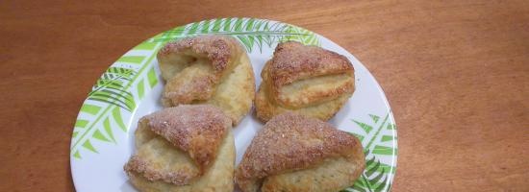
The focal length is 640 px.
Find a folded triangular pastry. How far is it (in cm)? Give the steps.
Pixel: (304, 82)
Opposite edges: (258, 90), (353, 74)
Span in pixels = √((353 − 258)² + (90 − 74)²) = 96 px
Physical span ≈ 6.6 cm
Depth = focal length × physical span / span in pixels = 640 × 6.6 / 96 = 44.0 cm
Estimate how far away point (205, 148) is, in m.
0.39
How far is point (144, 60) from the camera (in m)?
0.48
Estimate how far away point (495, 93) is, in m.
0.49
